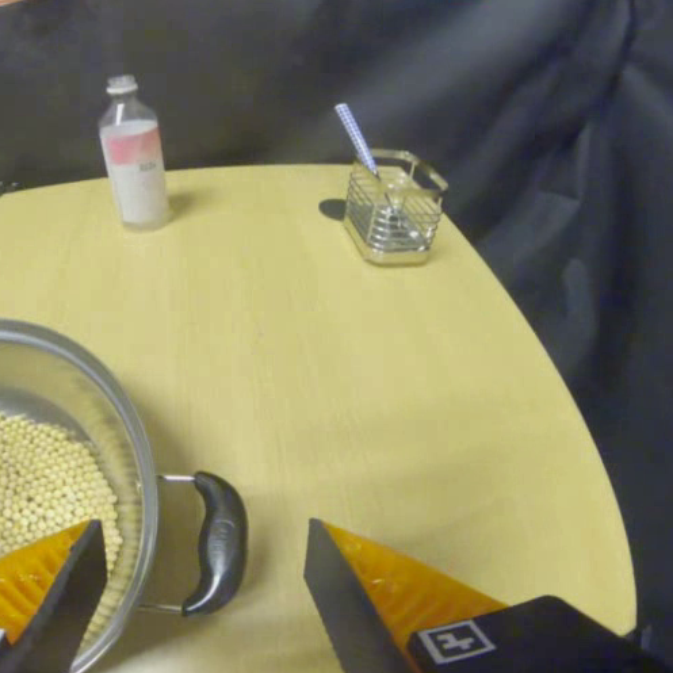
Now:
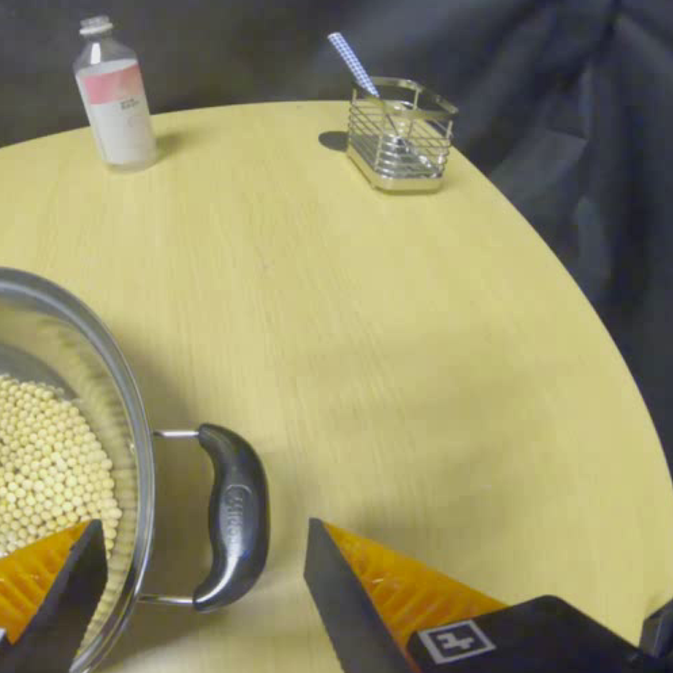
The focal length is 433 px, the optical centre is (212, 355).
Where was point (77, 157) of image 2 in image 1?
[95, 210]
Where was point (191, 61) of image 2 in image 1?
[207, 120]
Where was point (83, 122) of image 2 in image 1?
[102, 175]
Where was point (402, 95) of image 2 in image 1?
[400, 167]
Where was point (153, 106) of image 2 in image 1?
[169, 167]
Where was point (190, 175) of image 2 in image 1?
[199, 238]
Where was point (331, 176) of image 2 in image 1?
[327, 246]
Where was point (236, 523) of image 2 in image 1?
[221, 549]
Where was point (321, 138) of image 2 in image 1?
[322, 206]
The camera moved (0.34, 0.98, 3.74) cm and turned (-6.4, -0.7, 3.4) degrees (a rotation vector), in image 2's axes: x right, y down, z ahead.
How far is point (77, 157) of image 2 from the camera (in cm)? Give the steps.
In image 1: (95, 210)
Lens distortion: too large to triangulate
Estimated depth ≈ 45.8 cm
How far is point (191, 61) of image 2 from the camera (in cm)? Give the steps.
In image 1: (207, 120)
Lens distortion: too large to triangulate
Estimated depth ≈ 45.4 cm
